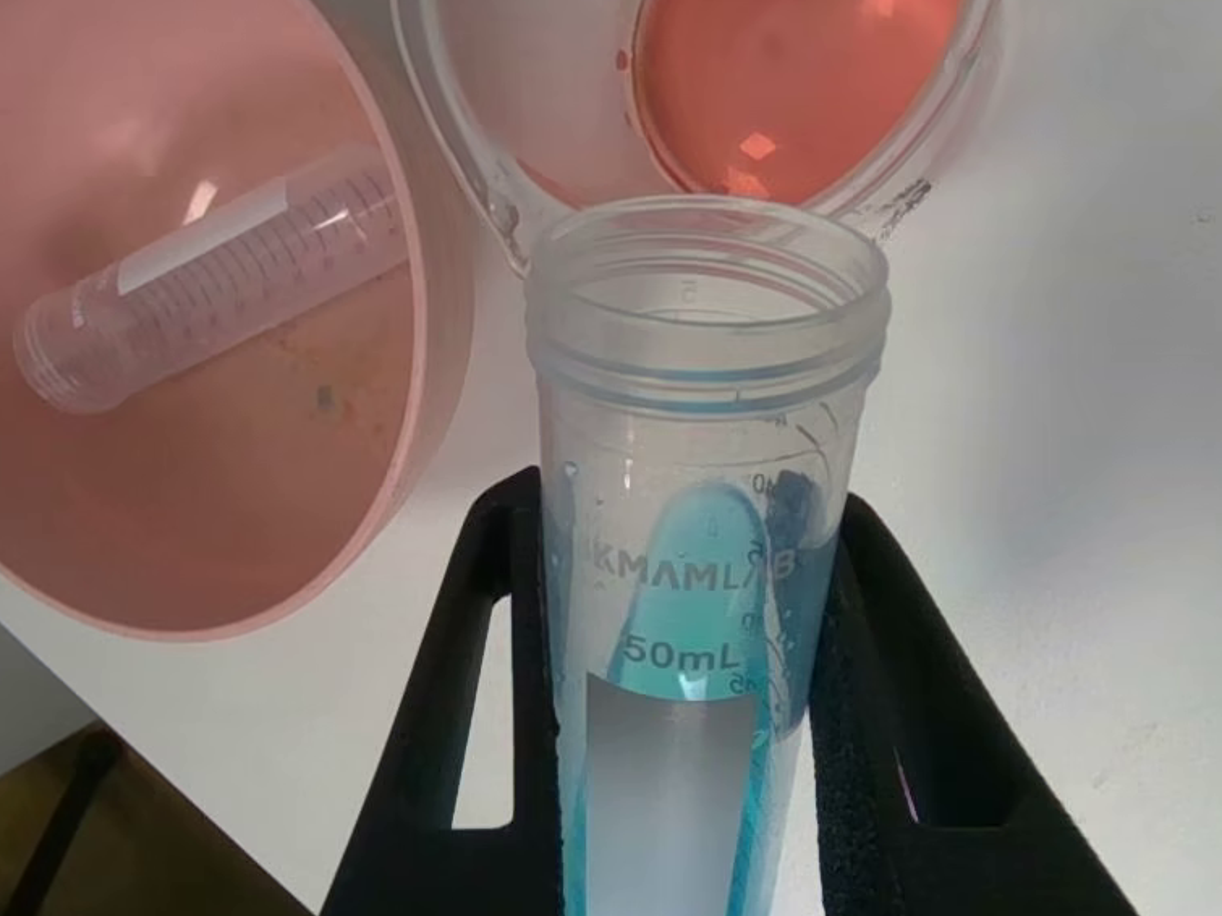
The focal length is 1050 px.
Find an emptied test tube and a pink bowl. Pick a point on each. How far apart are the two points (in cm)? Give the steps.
Emptied test tube: pixel (303, 238), depth ≈ 23.3 cm
Pink bowl: pixel (65, 93), depth ≈ 24.5 cm
Gap in the image plane ≈ 7.1 cm
Depth gap = 24.5 - 23.3 = 1.2 cm
Distance = √(gap in the image plane² + depth gap²) = √(7.1² + 1.2²) = 7.2 cm
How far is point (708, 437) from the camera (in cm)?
9.5
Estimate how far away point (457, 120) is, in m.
0.26
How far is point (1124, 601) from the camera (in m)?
0.24
